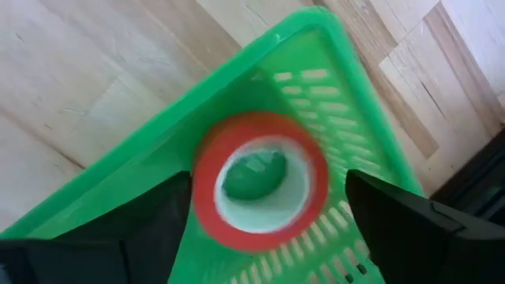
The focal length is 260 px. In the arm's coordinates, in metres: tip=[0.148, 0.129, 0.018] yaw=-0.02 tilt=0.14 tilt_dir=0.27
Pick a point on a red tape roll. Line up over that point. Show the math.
Red tape roll: at (260, 181)
Where the gripper would land: (264, 161)
Gap right in the image ≈ -0.003 m
Gap up in the image ≈ -0.012 m
Image right, in the arm's axes = (cos(yaw), sin(yaw)) = (cos(-0.02), sin(-0.02)) = (1.000, -0.020)
Image up, in the arm's axes = (-sin(yaw), cos(yaw)) = (0.020, 1.000)
Move = gap right × image right + gap up × image up = -0.003 × (1.000, -0.020) + (-0.012) × (0.020, 1.000) = (-0.003, -0.012) m
Target = tip + move = (0.148, 0.129) + (-0.003, -0.012) = (0.145, 0.117) m
Length of the move = √((-0.003)² + (-0.012)²) = 0.012 m
Lined up to begin with (within 0.02 m)? 0.012 < 0.02, so yes
